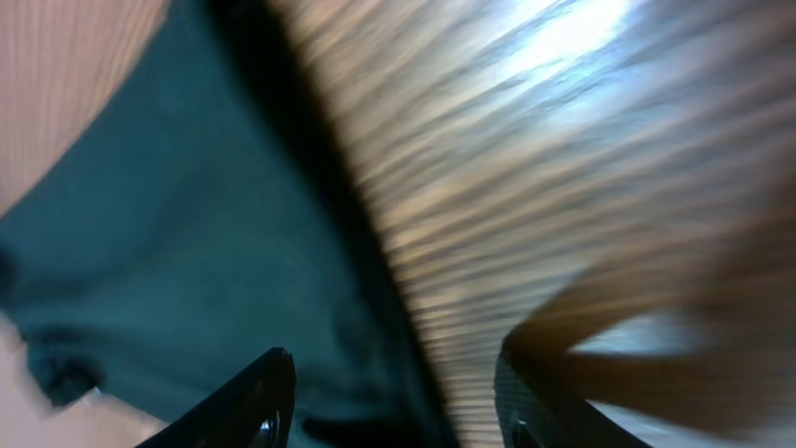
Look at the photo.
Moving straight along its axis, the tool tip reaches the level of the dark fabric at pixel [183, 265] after 0.065 meters.
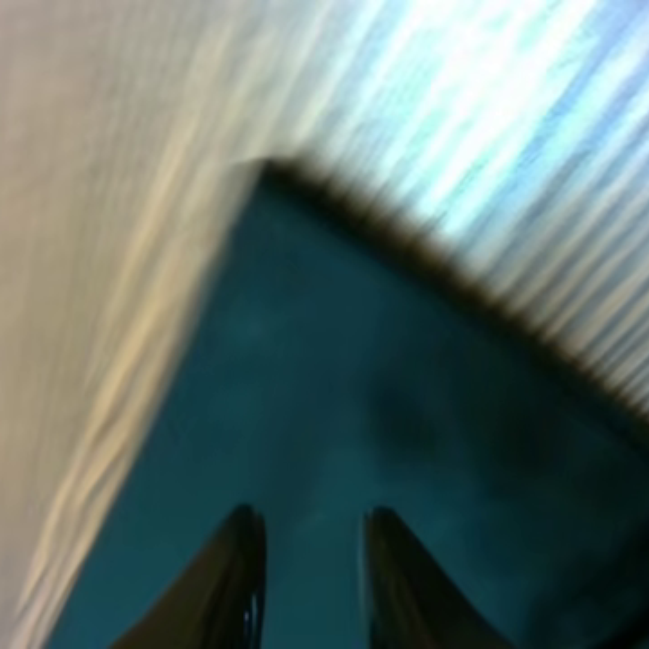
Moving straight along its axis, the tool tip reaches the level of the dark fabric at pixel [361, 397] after 0.053 meters.
